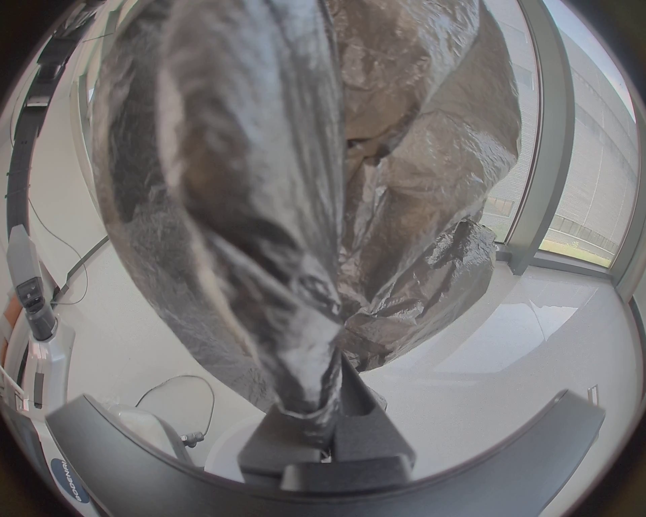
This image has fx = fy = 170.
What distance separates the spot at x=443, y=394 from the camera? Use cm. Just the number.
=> 31.5
